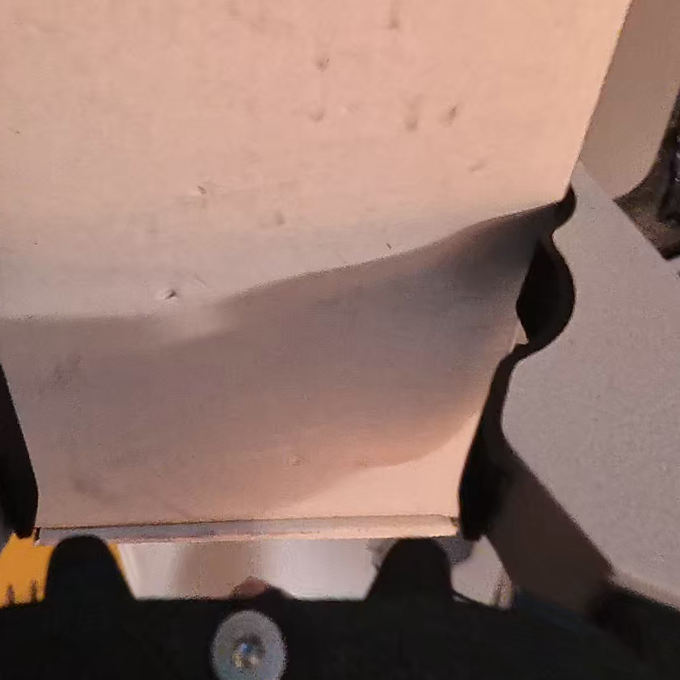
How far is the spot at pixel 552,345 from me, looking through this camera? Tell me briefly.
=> About 89 mm from the camera.
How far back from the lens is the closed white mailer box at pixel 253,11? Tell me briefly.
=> 82 mm, roughly.
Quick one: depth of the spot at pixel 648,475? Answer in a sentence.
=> Its depth is about 76 mm.
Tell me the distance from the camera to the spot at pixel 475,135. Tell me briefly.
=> Estimated at 102 mm.
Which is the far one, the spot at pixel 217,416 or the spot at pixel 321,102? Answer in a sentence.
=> It's the spot at pixel 217,416.
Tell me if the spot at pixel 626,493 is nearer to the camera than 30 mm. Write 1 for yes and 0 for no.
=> 0
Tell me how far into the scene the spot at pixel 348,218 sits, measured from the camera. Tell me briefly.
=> Roughly 108 mm from the viewpoint.
